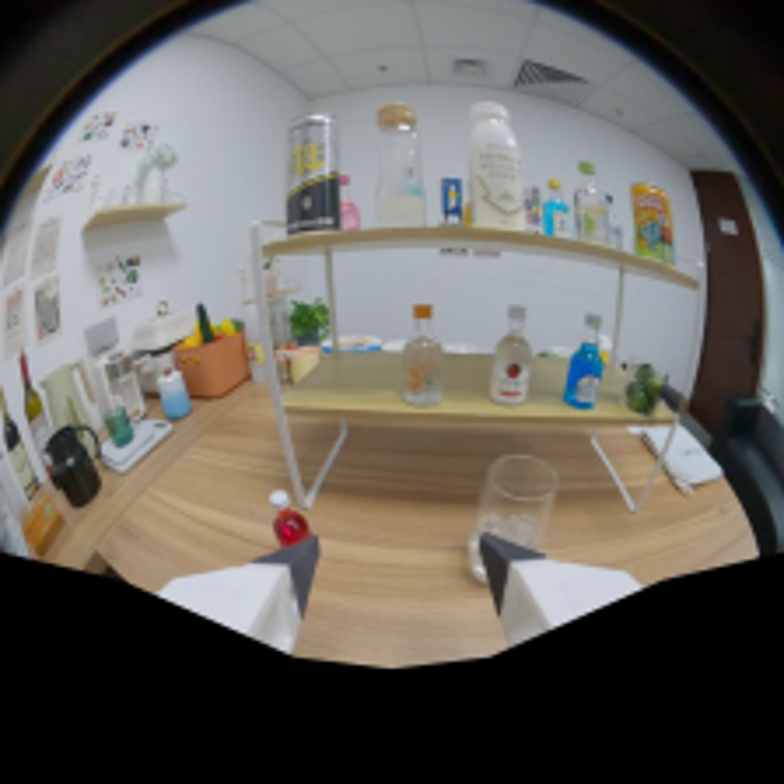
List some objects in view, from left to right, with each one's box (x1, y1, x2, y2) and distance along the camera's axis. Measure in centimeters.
1. orange basket: [175, 332, 248, 399], 67.4 cm
2. two-tier wooden shelf: [252, 224, 700, 508], 35.5 cm
3. small red bottle: [270, 490, 312, 546], 27.9 cm
4. black and silver can: [287, 116, 340, 234], 23.0 cm
5. green potted plant: [290, 298, 329, 346], 146.1 cm
6. glass jar with cork lid: [374, 102, 427, 228], 22.0 cm
7. clear glass liquor bottle: [402, 304, 444, 406], 28.1 cm
8. white bottle: [469, 102, 525, 231], 19.4 cm
9. clear drinking glass: [469, 455, 560, 581], 27.0 cm
10. clear glass liquor bottle: [490, 304, 532, 406], 27.4 cm
11. blue glass bottle: [564, 315, 602, 410], 26.3 cm
12. clear glass liquor bottle: [574, 161, 609, 245], 19.6 cm

